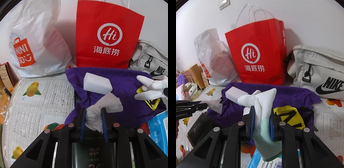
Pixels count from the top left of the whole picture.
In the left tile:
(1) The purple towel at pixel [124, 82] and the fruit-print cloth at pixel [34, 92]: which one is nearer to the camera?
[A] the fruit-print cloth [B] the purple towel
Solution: [A]
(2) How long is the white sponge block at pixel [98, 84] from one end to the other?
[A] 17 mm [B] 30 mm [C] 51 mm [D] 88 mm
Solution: [D]
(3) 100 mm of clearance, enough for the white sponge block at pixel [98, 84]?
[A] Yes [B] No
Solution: [A]
